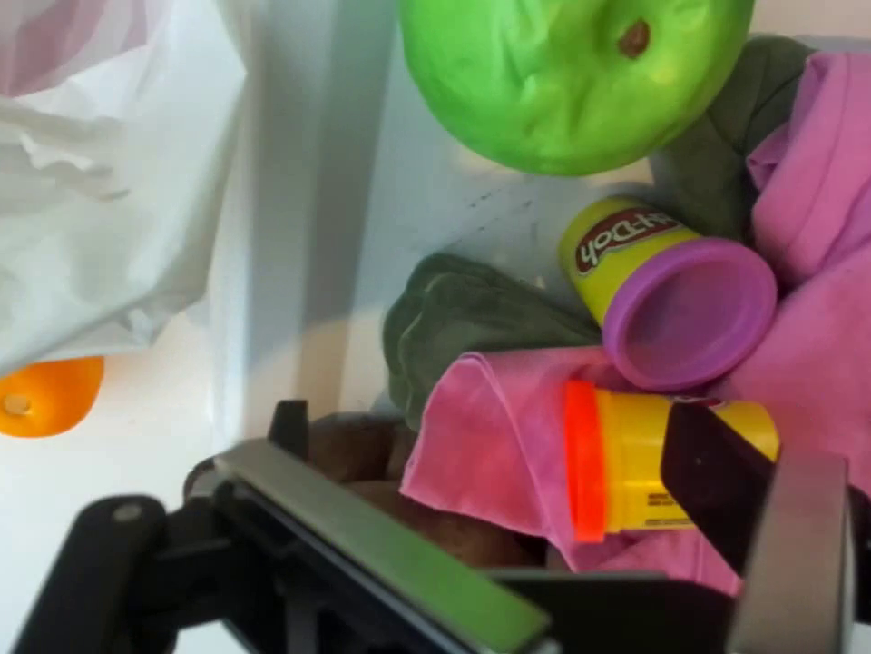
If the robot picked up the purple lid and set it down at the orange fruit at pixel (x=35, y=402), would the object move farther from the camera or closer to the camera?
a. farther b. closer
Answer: a. farther
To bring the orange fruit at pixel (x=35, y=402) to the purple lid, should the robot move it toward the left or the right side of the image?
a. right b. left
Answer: a. right
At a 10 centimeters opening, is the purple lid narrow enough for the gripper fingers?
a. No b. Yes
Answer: b. Yes
